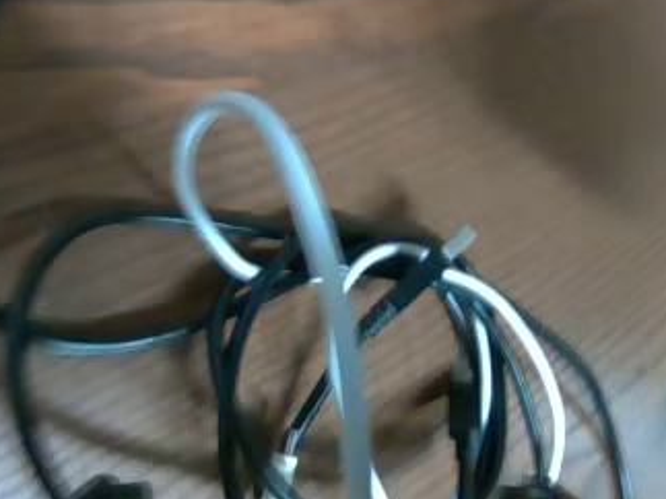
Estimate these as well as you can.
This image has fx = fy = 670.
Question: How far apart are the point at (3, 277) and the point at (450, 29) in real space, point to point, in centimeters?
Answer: ~16.6 centimeters

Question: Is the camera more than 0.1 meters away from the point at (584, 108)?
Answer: yes

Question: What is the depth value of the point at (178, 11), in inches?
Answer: ~6.7 inches

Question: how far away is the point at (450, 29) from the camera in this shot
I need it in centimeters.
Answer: ~23.4 centimeters

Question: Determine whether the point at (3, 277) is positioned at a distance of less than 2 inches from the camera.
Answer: no

